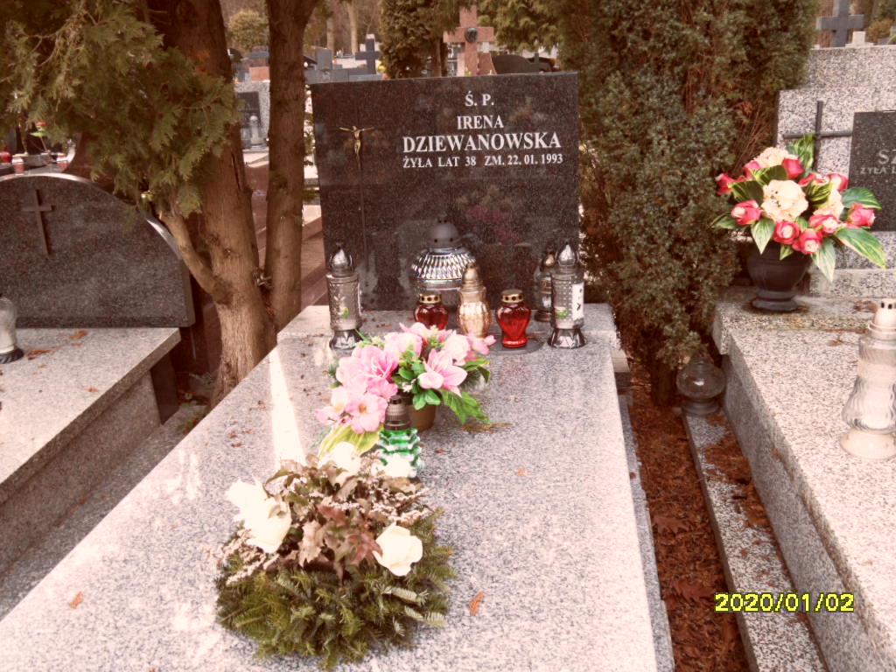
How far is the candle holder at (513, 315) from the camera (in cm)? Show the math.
Opposite edges: (513, 289), (513, 348)
Real size ~ 16.4 cm
Size in pixels = 348 - 289 = 59 px
Focal length ~ 830 px
Depth = focal length * real size / size in pixels = 830 * 16.4 / 59 = 230.7 cm
